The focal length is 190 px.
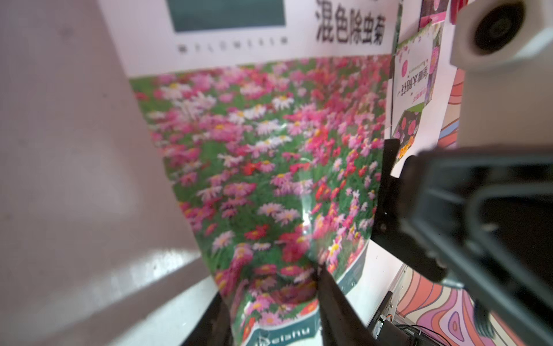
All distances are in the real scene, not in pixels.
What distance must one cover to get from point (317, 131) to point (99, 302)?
94mm

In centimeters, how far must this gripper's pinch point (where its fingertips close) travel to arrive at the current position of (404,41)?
23.2

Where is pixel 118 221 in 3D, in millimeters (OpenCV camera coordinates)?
(-53, 16, 65)

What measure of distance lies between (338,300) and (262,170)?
50 mm

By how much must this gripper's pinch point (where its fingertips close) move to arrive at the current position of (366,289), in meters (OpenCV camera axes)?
(0.154, 0.141, 0.236)

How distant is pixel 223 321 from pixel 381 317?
0.54m

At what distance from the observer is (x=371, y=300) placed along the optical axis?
1.255 ft

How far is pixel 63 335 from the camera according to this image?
6.2 centimetres

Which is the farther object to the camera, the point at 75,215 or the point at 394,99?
the point at 394,99

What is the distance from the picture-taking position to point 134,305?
7.5cm

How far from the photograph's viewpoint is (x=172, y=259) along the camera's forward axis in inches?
3.18

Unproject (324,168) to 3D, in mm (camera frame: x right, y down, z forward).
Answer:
(18, -1, 75)

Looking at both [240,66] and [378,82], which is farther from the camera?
[378,82]

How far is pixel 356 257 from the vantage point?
0.11 m

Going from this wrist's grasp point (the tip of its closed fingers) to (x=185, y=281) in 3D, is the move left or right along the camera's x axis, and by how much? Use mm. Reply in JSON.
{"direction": "left", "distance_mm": 42}

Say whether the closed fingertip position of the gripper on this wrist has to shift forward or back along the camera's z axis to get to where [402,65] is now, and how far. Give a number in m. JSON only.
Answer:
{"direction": "forward", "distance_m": 0.107}

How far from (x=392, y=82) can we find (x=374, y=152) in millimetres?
141

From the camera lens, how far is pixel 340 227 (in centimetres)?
9.4

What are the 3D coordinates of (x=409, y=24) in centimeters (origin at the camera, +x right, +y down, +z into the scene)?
(12.9, -13.4, 18.9)

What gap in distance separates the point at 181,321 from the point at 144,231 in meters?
0.05

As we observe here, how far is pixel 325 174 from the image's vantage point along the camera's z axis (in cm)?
7.6

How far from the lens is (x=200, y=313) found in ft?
0.32

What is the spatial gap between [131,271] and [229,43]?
0.264ft

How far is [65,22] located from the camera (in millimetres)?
45

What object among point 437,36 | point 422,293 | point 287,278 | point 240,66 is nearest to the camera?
point 240,66

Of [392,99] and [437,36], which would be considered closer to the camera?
[392,99]

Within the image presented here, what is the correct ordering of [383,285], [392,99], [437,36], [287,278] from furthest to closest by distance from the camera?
[383,285]
[437,36]
[392,99]
[287,278]
